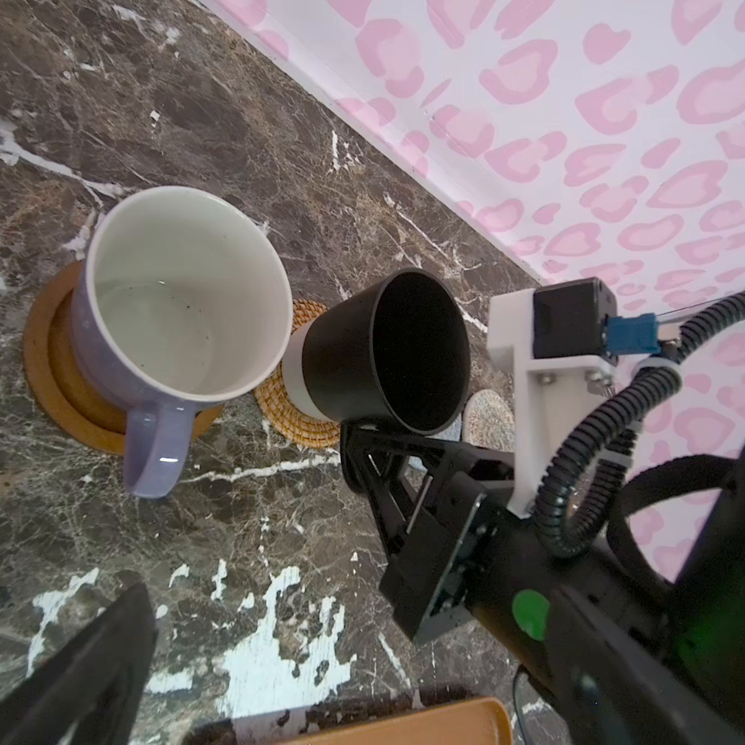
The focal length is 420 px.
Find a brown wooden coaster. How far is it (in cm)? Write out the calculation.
Pixel: (56, 380)
Endpoints: (44, 286), (90, 445)
Apparent size = √((90 − 44)² + (445 − 286)²) = 166 px
True size ≈ 8.0 cm
Distance from the camera = focal length × true size / apparent size = 420 × 8.0 / 166 = 20.2 cm
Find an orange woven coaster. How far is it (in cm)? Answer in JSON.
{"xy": [295, 417], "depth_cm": 29.8}
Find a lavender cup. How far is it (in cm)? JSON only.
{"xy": [180, 302], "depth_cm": 25.4}
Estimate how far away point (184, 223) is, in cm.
19.4
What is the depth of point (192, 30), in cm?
31.5
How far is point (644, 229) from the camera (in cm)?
55.3
